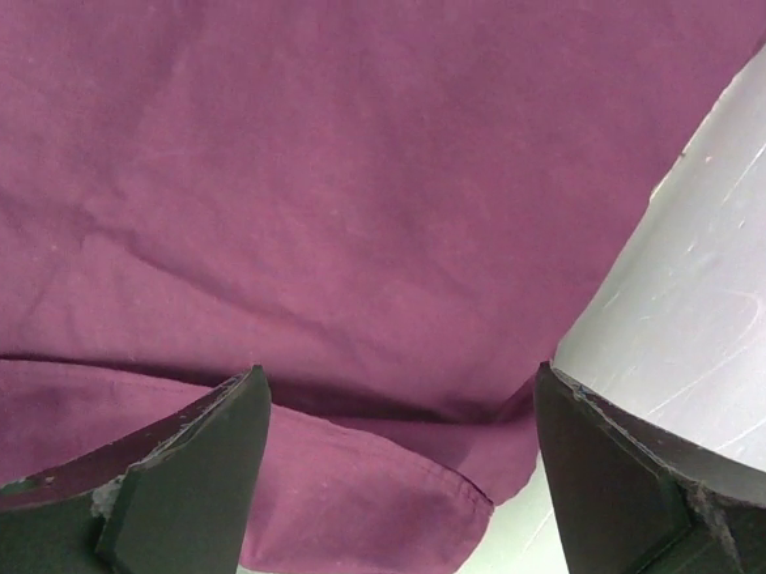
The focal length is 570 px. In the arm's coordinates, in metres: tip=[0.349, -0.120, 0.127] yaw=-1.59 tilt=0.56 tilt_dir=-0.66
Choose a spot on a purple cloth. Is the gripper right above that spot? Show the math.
Purple cloth: at (187, 190)
Where the gripper would land: (310, 247)
Error right in the picture ≈ -0.047 m
Error up in the picture ≈ 0.029 m
Picture right, in the arm's axes = (cos(yaw), sin(yaw)) = (cos(-1.59), sin(-1.59)) = (-0.019, -1.000)
Picture up, in the arm's axes = (-sin(yaw), cos(yaw)) = (1.000, -0.019)
Move = error right × picture right + error up × picture up = -0.047 × (-0.019, -1.000) + 0.029 × (1.000, -0.019) = (0.030, 0.046) m
Goal = tip + move = (0.349, -0.120) + (0.030, 0.046) = (0.379, -0.074) m
Distance to move = √(0.030² + 0.046²) = 0.055 m
Lined up (within 0.02 m)? 0.055 ≥ 0.02, so no
